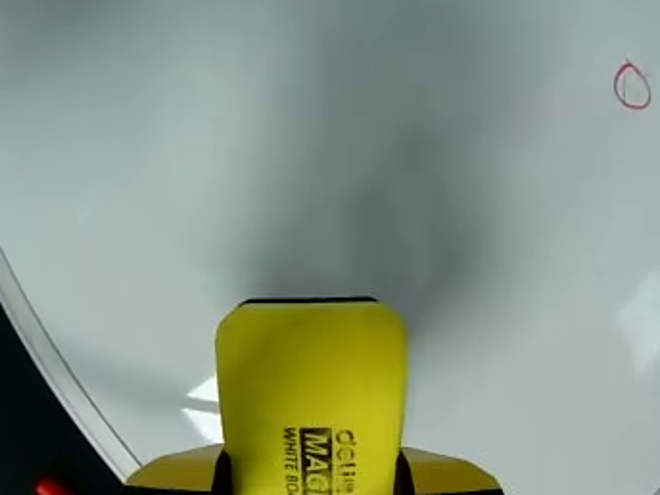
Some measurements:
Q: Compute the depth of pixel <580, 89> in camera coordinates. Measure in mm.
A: roughly 177mm
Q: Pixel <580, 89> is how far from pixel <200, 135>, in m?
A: roughly 0.196m
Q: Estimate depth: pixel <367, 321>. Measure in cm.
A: roughly 9.0cm
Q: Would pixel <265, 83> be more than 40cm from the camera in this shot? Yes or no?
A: no
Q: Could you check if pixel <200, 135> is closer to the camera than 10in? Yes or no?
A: yes
